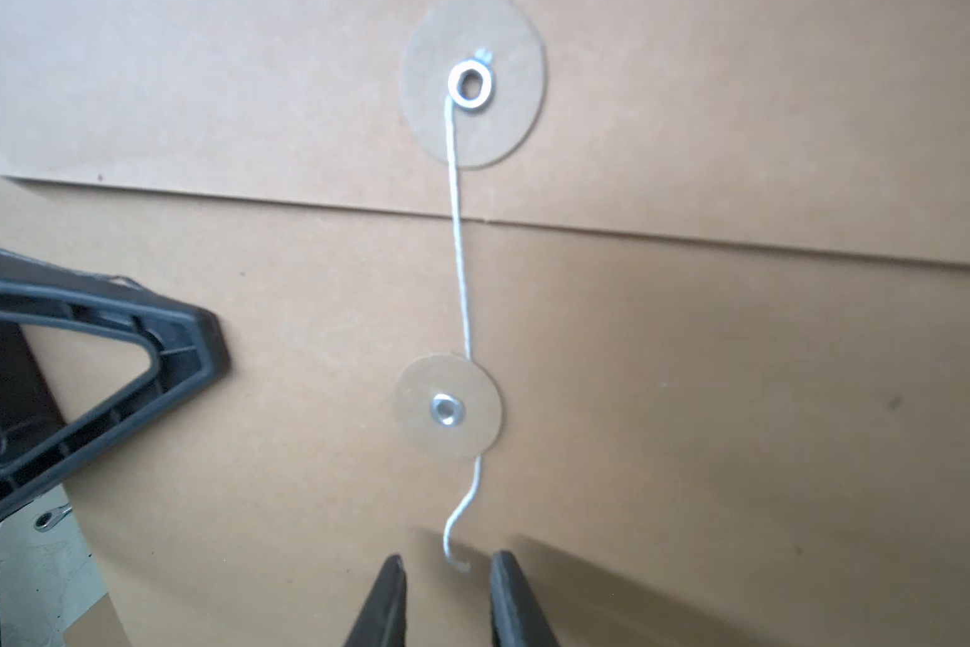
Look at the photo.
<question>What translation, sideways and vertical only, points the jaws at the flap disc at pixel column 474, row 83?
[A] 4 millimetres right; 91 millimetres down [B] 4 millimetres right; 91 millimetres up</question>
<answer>B</answer>
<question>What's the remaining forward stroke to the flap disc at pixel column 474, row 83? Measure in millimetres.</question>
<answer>13 millimetres</answer>
